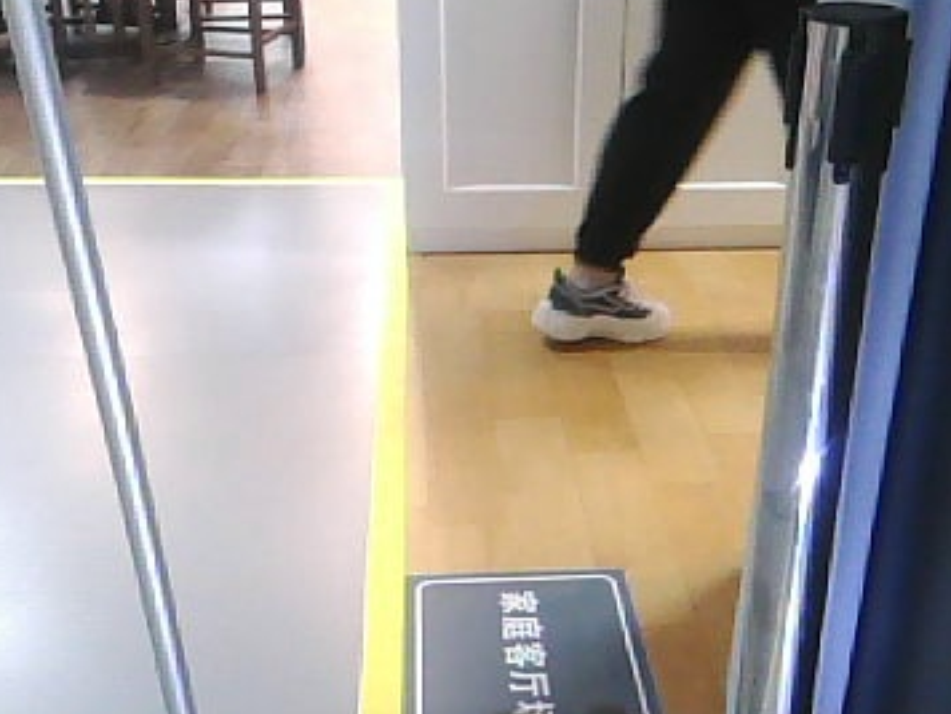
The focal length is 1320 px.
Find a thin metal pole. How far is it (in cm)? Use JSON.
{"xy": [116, 415], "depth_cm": 95.5}
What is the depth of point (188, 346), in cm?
248.7
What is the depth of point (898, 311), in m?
1.153
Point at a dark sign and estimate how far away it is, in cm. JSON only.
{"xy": [543, 645], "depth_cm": 166.9}
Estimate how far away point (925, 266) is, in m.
1.127
